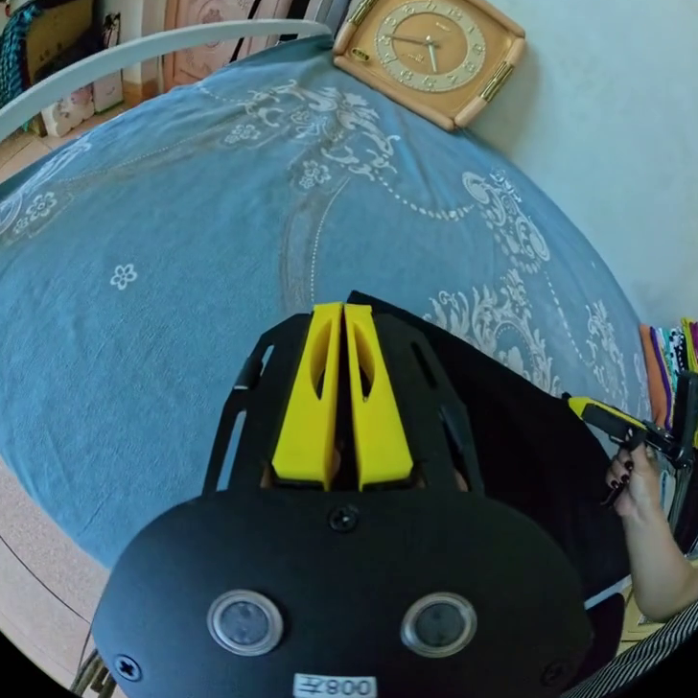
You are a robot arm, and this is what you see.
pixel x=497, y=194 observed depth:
33.5 in.
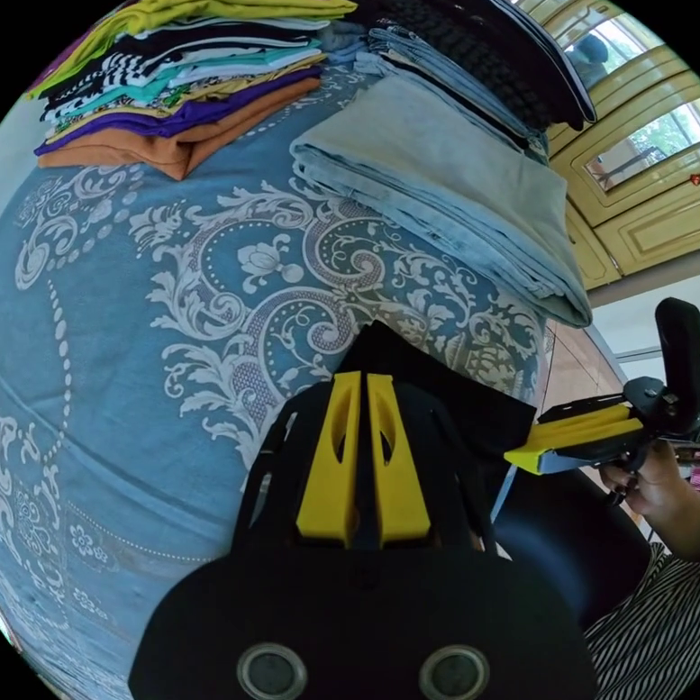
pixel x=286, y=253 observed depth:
16.2 in.
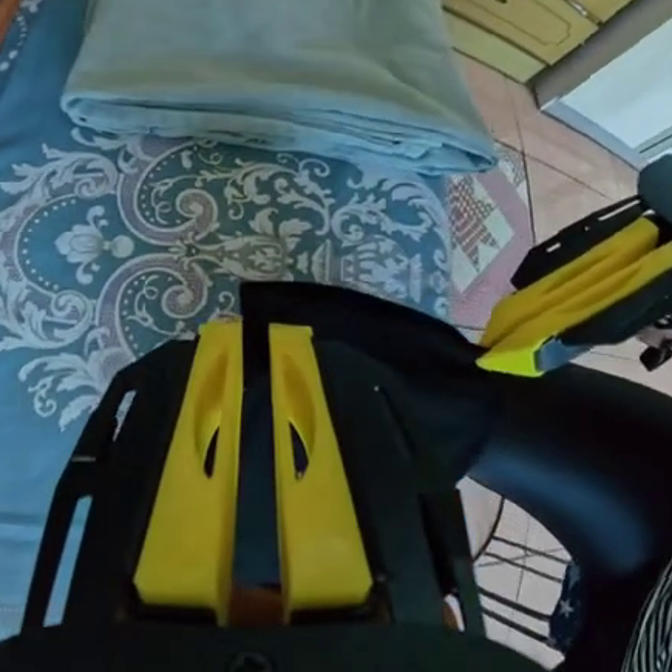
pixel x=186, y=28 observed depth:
23.1 in.
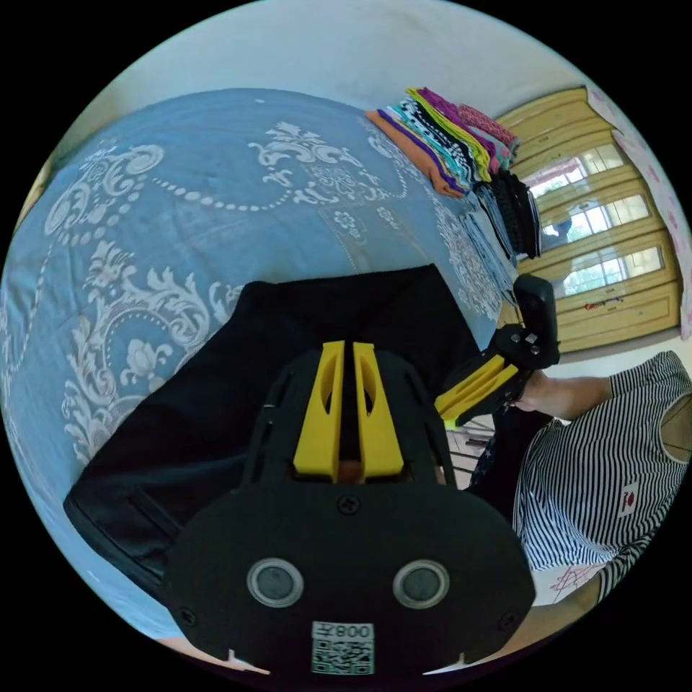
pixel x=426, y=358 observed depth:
22.5 in.
